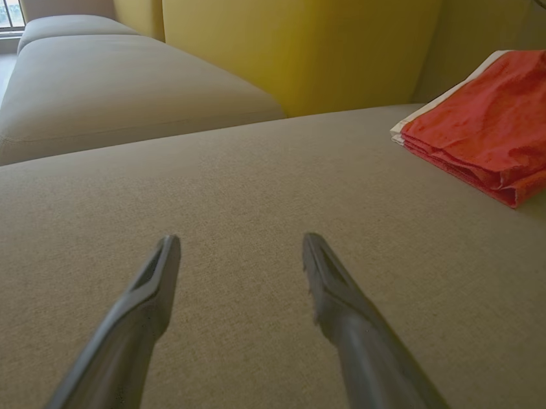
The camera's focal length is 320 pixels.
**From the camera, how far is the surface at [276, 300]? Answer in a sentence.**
From the viewpoint of this photo, the surface at [276, 300] is 186 millimetres away.

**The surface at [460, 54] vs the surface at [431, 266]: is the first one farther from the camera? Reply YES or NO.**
YES.

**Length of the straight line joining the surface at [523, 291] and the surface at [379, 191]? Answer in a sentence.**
The actual distance between the surface at [523, 291] and the surface at [379, 191] is close to 126 millimetres.

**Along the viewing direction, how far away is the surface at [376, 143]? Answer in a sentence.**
The depth at the surface at [376, 143] is 396 millimetres.

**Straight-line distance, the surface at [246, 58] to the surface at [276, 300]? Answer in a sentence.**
The direct distance between the surface at [246, 58] and the surface at [276, 300] works out to 833 millimetres.

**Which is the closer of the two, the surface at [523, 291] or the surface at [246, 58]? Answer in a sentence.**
In this photo, of the surface at [523, 291] and the surface at [246, 58], the one closer to the camera is the surface at [523, 291].

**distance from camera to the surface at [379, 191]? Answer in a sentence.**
The estimated depth of the surface at [379, 191] from the camera is 298 millimetres.

